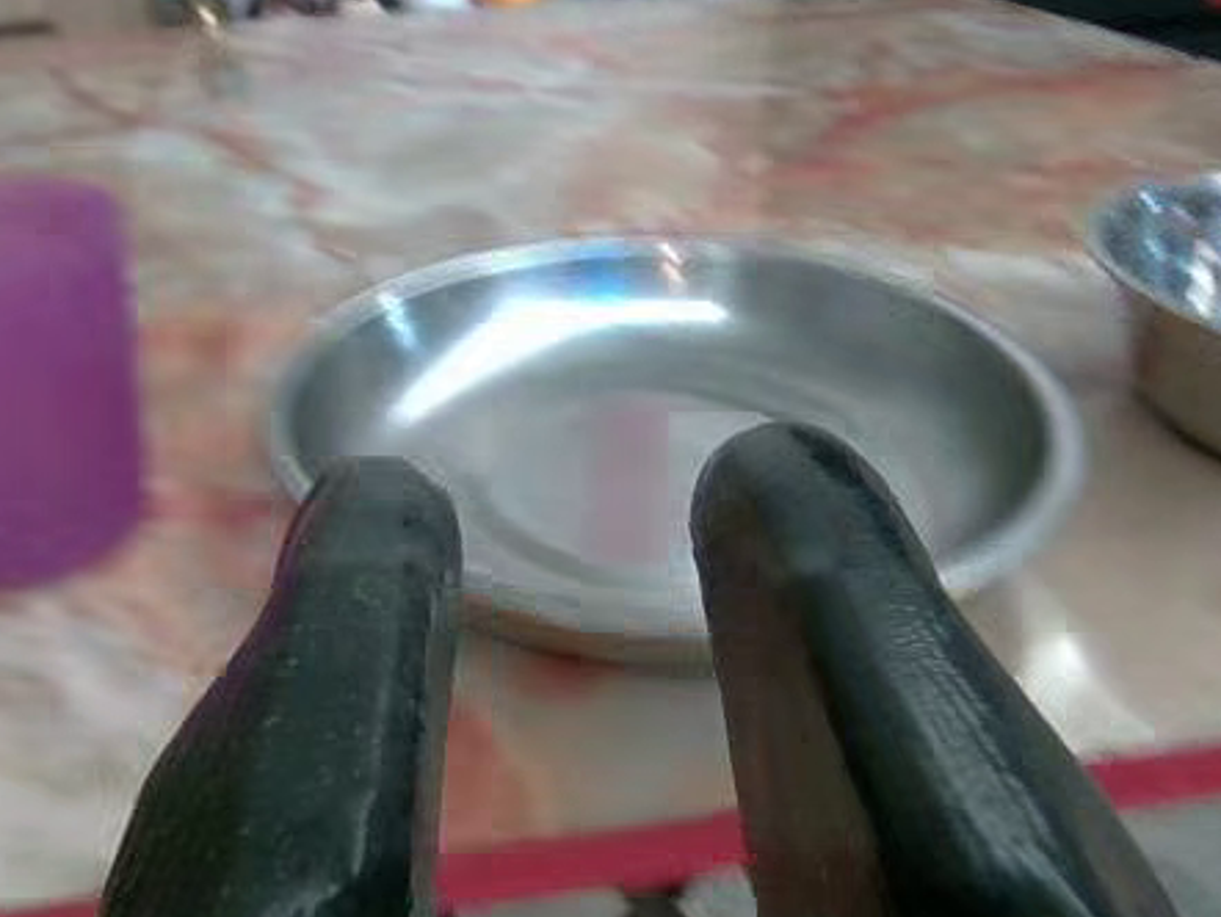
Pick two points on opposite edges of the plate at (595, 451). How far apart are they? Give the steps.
True size ~ 18.5 cm
Edges: (272, 451), (1084, 451)
Apparent size = 1084 - 272 = 812 px
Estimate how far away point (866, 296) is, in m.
0.324
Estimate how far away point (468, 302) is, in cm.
33.9
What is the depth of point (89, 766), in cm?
22.2
